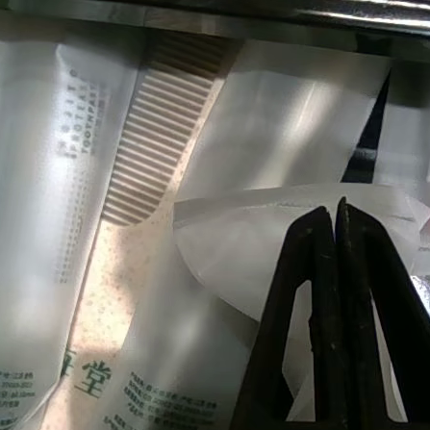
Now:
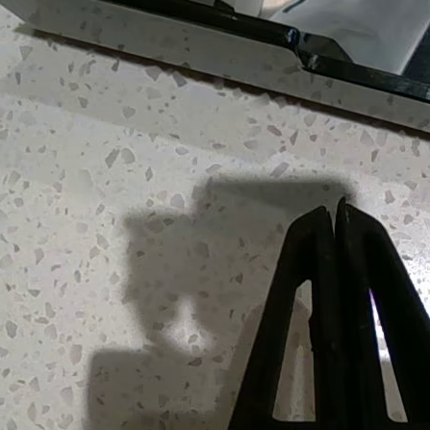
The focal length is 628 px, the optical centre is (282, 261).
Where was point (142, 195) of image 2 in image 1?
out of view
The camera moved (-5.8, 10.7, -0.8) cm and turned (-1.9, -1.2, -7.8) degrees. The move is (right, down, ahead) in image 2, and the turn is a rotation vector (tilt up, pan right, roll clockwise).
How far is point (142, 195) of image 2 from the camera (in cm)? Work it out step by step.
Same point in image 1: out of view, so can't triangulate
Depth by eye ≈ 18.5 cm
